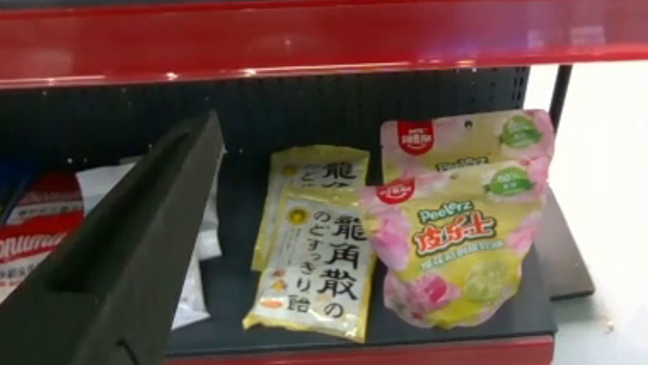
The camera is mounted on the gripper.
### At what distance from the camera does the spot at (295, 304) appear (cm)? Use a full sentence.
The distance from the camera to the spot at (295, 304) is 63.4 cm.

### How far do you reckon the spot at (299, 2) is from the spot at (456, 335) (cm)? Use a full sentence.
The segment joining the spot at (299, 2) and the spot at (456, 335) has a length of 45.0 cm.

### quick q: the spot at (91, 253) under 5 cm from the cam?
no

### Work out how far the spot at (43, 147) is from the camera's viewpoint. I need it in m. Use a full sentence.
Seen from the camera, the spot at (43, 147) lies at a depth of 0.820 m.

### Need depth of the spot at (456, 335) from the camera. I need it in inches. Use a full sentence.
The camera is separated from the spot at (456, 335) by 24.3 in.

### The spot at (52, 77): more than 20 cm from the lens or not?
yes

